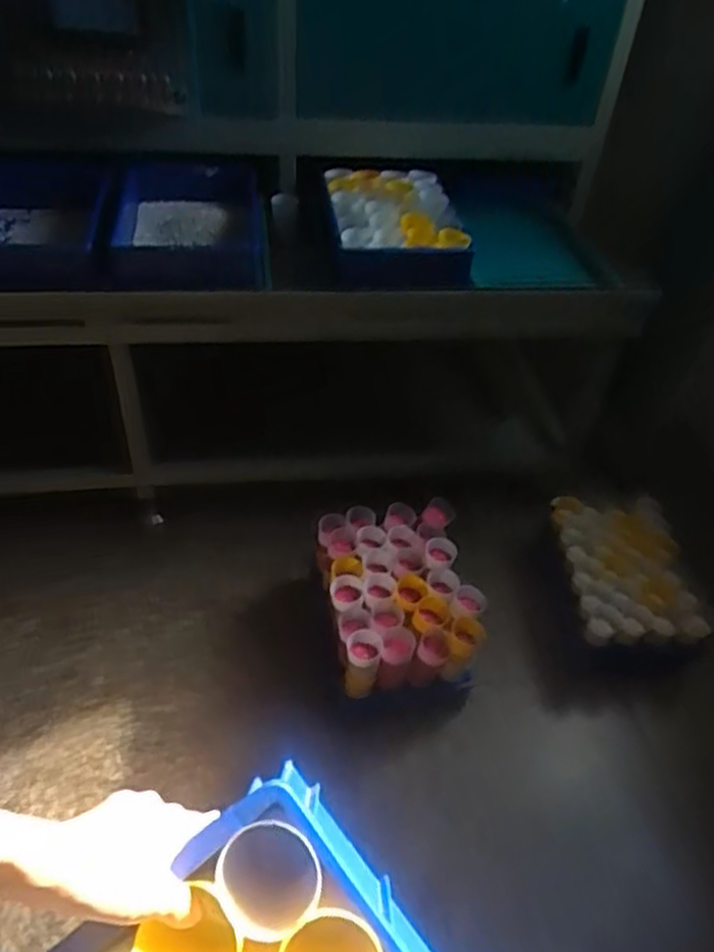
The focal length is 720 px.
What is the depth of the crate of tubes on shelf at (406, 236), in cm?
148.9
